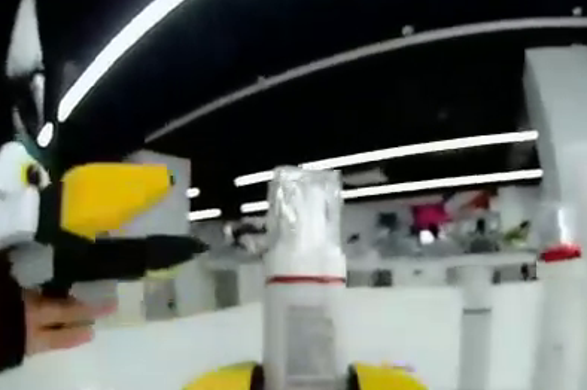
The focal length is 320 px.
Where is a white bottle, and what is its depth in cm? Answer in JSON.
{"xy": [304, 262], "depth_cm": 10.0}
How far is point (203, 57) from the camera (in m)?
2.740
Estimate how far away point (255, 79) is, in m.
3.057
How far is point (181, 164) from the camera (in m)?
4.609
